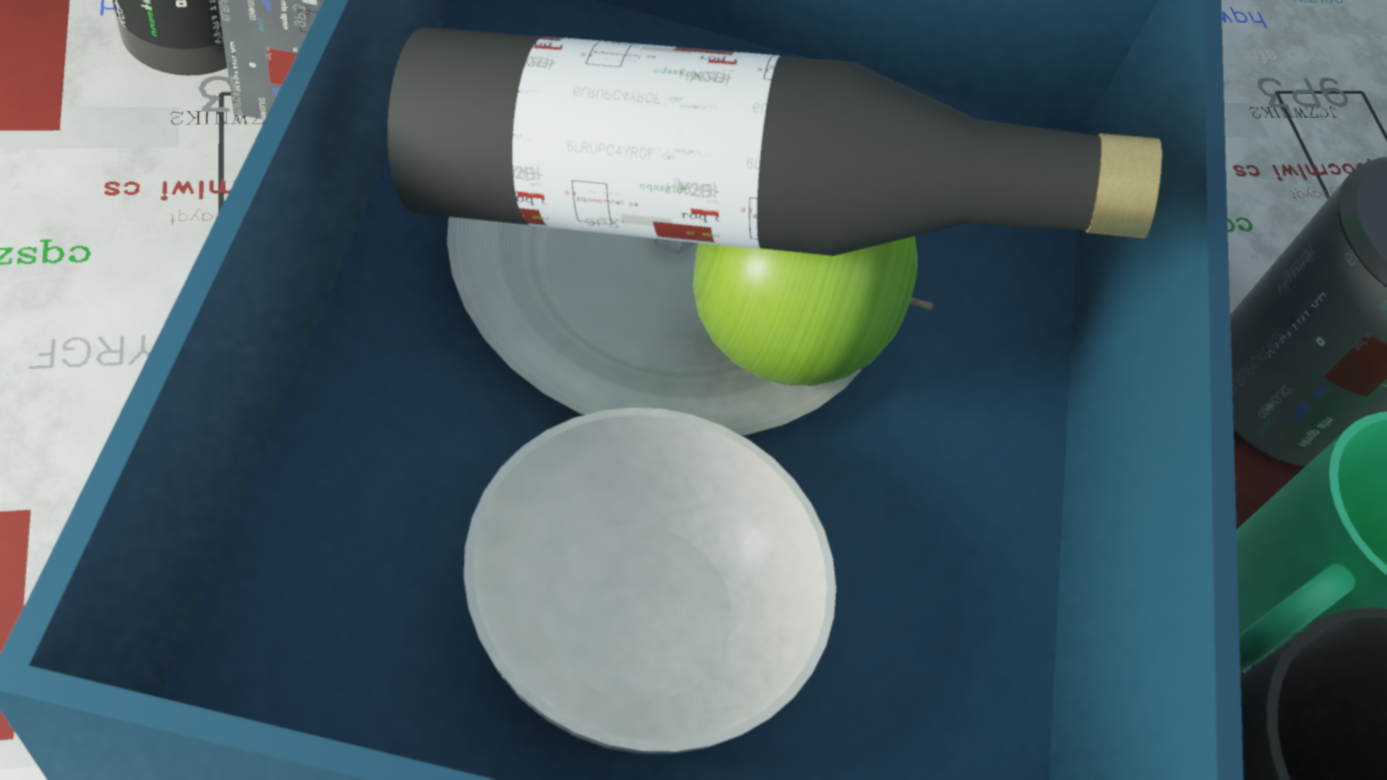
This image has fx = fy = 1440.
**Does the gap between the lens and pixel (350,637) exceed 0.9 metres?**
no

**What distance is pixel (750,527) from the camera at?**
The depth is 0.496 metres.

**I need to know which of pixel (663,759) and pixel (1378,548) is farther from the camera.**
The farther one is pixel (1378,548).

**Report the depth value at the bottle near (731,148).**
Maybe 0.424 metres.

